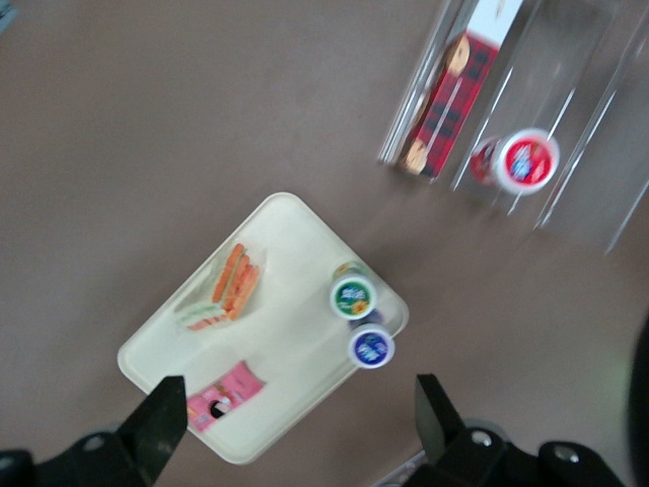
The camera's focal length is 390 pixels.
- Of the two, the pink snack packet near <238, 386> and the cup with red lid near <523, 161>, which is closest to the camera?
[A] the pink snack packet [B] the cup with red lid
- B
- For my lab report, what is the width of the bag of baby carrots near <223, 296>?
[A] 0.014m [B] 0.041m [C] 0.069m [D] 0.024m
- C
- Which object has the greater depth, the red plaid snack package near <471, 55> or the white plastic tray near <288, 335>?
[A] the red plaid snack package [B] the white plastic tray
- B
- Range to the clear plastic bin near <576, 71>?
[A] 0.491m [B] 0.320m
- A
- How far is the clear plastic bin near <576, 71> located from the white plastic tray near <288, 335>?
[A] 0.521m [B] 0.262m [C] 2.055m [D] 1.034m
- A
